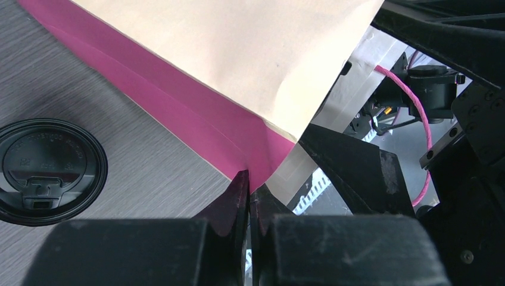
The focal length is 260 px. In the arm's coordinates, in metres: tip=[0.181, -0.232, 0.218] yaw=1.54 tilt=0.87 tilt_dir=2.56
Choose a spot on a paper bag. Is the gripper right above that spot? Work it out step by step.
Paper bag: pixel (227, 65)
Going straight down, the gripper lands at: (165, 136)
Offset right in the image ≈ -0.028 m, ignoring height (the point only appears right of the landing spot because of the viewpoint)
Offset up in the image ≈ 0.056 m
Image right, in the arm's axes = (cos(yaw), sin(yaw)) = (cos(1.54), sin(1.54)) = (0.031, 1.000)
Image up, in the arm's axes = (-sin(yaw), cos(yaw)) = (-1.000, 0.031)
Move = offset right · image right + offset up · image up = -0.028 · (0.031, 1.000) + 0.056 · (-1.000, 0.031) = (-0.057, -0.026) m
New position = tip + move = (0.181, -0.232) + (-0.057, -0.026) = (0.124, -0.258) m
Length of the move = √((-0.057)² + (-0.026)²) = 0.063 m
Lined up (within 0.02 m)? 0.063 ≥ 0.02, so no
